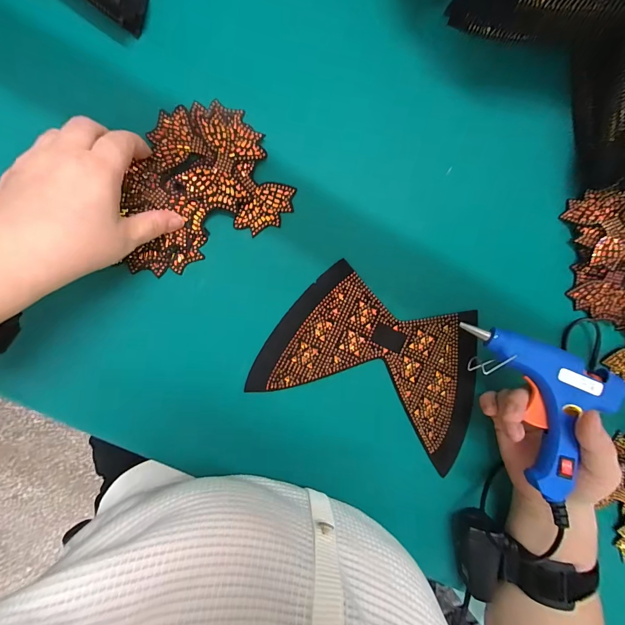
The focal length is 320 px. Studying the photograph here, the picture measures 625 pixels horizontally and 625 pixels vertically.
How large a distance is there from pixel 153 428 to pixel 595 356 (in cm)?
43.9

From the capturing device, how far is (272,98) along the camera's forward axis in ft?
1.24

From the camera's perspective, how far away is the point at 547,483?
0.796ft

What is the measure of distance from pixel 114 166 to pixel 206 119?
4.00 inches

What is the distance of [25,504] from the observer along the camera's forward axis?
3.208 feet

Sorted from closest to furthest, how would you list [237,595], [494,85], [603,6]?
[237,595]
[603,6]
[494,85]

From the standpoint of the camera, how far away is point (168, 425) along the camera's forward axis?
29.4 cm

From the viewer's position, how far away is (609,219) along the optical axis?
30.6cm

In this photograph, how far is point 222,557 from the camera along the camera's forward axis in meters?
0.19

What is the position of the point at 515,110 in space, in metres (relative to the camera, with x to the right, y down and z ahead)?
(0.203, -0.203, 0.322)

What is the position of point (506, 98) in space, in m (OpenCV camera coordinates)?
(0.195, -0.215, 0.323)

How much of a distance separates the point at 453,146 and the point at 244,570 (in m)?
0.42

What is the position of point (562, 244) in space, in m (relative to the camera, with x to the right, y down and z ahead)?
(0.253, -0.068, 0.324)

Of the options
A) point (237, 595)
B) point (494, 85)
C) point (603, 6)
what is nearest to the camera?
point (237, 595)

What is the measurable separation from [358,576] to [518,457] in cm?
17.5

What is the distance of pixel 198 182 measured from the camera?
0.885 ft

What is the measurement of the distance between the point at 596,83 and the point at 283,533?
1.550 feet

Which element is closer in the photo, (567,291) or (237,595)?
(237,595)

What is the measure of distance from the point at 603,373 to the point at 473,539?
0.585 ft

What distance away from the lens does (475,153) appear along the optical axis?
345 mm

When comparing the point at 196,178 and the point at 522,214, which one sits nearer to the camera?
the point at 196,178

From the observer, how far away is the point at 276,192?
0.941ft

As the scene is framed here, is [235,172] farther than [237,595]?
Yes
